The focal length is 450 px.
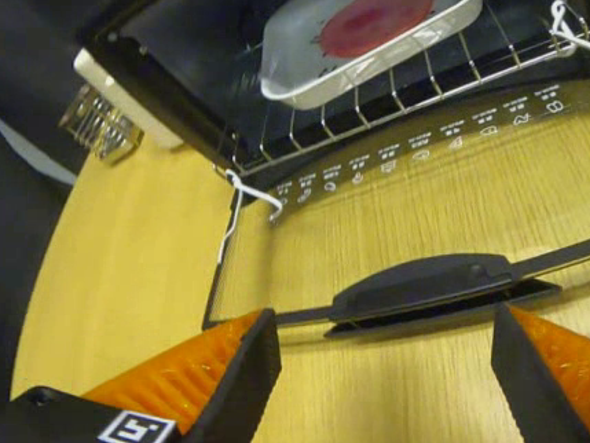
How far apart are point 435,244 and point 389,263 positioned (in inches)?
1.10

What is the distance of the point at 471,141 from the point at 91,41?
0.776ft

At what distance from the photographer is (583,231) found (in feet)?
0.606

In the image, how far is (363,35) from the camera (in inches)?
9.77

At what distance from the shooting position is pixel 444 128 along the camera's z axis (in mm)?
268

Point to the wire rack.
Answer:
[449,72]

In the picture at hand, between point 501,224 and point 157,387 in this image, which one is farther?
point 501,224

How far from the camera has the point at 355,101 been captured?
25.9 centimetres

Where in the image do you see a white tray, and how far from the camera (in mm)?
[304,51], 278 mm

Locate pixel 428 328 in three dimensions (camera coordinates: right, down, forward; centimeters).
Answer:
(6.4, 6.3, 21.5)

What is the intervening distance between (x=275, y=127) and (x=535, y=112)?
0.549ft

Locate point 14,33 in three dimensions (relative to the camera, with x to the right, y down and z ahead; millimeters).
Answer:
(-582, -371, 690)

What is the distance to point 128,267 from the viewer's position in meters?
0.436

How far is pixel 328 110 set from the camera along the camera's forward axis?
271mm

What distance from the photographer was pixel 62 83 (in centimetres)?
79.1

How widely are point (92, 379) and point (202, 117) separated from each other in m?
0.311

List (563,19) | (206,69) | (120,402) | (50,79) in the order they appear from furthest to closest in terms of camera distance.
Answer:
(50,79)
(206,69)
(563,19)
(120,402)

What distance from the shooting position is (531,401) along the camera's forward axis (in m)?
0.099

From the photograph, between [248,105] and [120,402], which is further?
[248,105]
